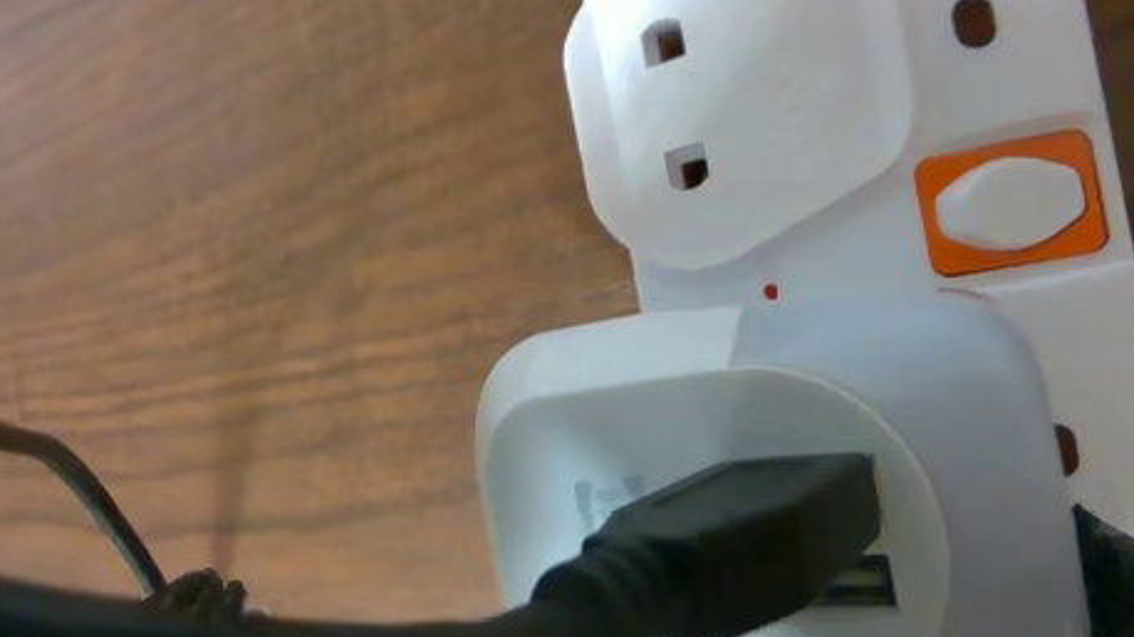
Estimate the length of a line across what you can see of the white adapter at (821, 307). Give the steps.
Physical size: about 8.1 cm
Endpoints: (498, 368), (1131, 249)
Apparent size = sqrt((1131 - 498)^2 + (368 - 249)^2) = 644 px
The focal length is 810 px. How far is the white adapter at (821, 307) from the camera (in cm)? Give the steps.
Depth = focal length * physical size / apparent size = 810 * 8.1 / 644 = 10.2 cm
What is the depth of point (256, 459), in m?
0.204
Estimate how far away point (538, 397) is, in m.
0.095
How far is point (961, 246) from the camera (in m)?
0.104
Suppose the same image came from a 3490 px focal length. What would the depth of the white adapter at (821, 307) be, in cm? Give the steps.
Depth = focal length * physical size / apparent size = 3490 * 8.1 / 644 = 43.9 cm
